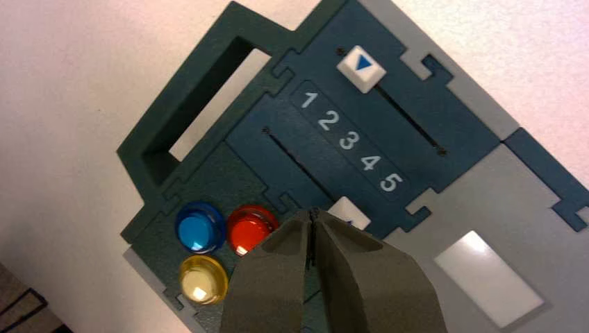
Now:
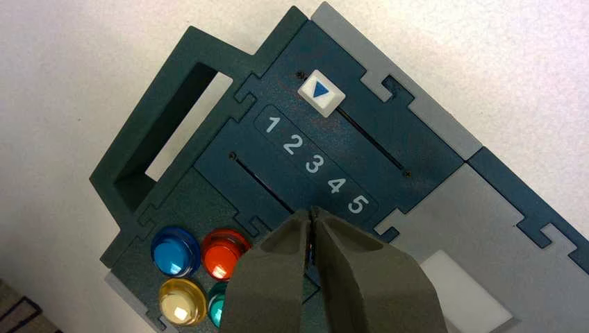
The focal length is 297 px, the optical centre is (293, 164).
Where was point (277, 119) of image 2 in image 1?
[314, 95]
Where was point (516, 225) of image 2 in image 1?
[551, 208]
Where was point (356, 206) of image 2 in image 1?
[389, 184]
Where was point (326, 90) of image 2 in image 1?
[368, 63]
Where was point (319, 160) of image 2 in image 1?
[354, 137]
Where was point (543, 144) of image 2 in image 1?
[567, 141]
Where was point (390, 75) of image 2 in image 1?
[429, 54]
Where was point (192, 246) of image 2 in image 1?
[217, 222]
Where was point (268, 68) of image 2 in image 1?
[308, 44]
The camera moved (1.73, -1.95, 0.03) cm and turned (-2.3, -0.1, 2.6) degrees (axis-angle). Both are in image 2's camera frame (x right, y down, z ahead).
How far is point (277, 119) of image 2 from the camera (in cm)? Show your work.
In image 1: (314, 95)
Lens distortion: small
Corrected for the turn = (314, 95) rotated by (2.3, 0.1, -2.6) degrees = (311, 81)
Disparity in y = 81 - 119 = -38 px
Pixels from centre = 81 - 164 = -83 px
Depth = (focal length * move down - pixels from centre * move ahead) / disparity = (297 * (-1.95) - (-83) * 0.03) / (-38) = (-579.15 - (-2.49)) / (-38) = -576.66 / (-38) = 15.2 cm
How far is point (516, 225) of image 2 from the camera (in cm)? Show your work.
In image 1: (551, 208)
Lens distortion: small
Corrected for the turn = (551, 208) rotated by (2.3, 0.1, -2.6) degrees = (552, 184)
Disparity in y = 184 - 225 = -41 px
Pixels from centre = 184 - 164 = 20 px
Depth = (focal length * move down - pixels from centre * move ahead) / disparity = (297 * (-1.95) - 20 * 0.03) / (-41) = (-579.15 - 0.6) / (-41) = -579.75 / (-41) = 14.1 cm
